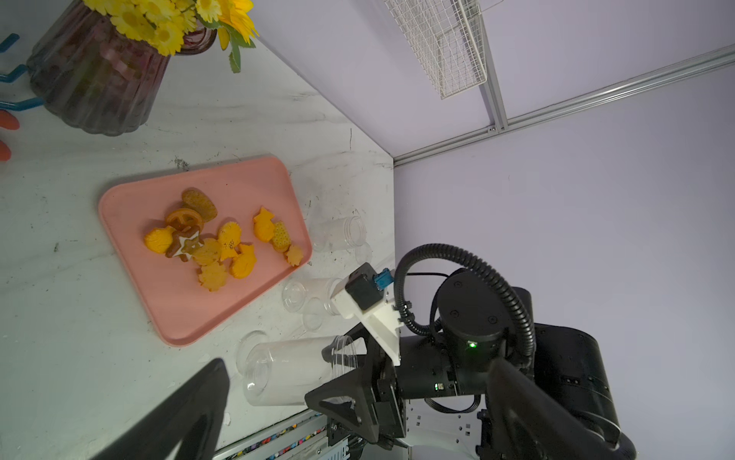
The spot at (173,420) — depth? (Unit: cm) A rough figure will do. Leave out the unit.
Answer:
7
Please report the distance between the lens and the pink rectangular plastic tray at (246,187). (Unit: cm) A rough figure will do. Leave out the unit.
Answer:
48
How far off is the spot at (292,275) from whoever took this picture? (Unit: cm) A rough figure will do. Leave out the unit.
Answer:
55
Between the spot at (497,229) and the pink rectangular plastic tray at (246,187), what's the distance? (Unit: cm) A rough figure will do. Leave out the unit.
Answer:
74
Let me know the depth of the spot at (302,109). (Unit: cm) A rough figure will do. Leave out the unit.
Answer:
63
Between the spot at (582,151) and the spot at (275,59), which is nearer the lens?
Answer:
spot at (275,59)
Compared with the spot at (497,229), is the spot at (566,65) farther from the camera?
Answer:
no
